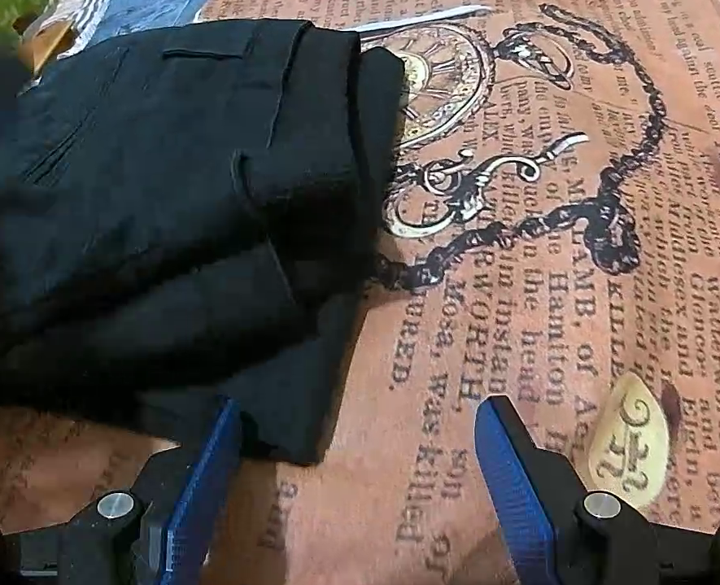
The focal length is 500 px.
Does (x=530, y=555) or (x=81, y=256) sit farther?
(x=81, y=256)

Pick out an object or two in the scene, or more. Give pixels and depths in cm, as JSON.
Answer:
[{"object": "printed bedspread", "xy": [653, 251], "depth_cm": 16.3}, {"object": "black pants", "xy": [158, 201], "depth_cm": 14.4}]

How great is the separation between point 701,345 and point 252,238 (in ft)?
0.513

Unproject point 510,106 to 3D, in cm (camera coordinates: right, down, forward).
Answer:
(6.9, -8.4, 21.1)

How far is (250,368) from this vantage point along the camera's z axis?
13.9cm

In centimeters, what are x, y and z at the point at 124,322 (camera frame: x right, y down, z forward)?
(-6.7, 0.9, 13.3)

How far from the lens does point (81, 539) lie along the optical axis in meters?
0.063

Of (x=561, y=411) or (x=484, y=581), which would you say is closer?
(x=484, y=581)

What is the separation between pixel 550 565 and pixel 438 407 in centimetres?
6.9

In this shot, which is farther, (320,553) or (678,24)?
(678,24)

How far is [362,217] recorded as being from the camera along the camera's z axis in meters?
0.170

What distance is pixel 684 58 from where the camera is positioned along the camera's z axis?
0.233 metres

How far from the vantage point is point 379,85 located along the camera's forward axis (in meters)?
0.214

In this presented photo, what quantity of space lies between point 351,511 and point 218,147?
0.407ft

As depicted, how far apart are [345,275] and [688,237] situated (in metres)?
0.137

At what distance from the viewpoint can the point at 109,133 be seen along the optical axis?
0.570 feet

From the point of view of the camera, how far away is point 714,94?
0.707 ft

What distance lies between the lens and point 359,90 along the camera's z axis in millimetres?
207
